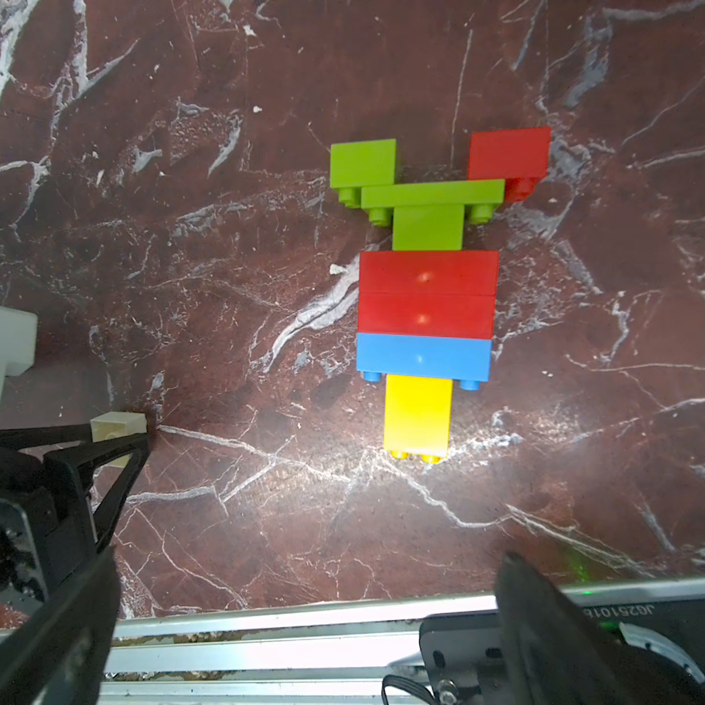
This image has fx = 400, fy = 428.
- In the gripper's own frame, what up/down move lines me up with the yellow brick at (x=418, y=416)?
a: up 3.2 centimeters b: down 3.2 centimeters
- b
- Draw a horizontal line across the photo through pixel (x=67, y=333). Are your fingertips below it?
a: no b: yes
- b
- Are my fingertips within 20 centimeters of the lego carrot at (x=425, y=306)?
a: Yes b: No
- a
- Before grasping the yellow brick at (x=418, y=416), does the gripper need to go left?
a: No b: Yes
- a
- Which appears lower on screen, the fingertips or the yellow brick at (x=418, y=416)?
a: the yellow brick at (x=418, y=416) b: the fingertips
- b
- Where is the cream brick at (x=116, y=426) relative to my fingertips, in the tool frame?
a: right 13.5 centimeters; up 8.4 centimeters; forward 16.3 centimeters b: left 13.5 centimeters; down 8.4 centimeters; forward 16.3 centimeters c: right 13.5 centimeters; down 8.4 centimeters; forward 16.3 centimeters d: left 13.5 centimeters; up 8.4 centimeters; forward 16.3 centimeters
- b
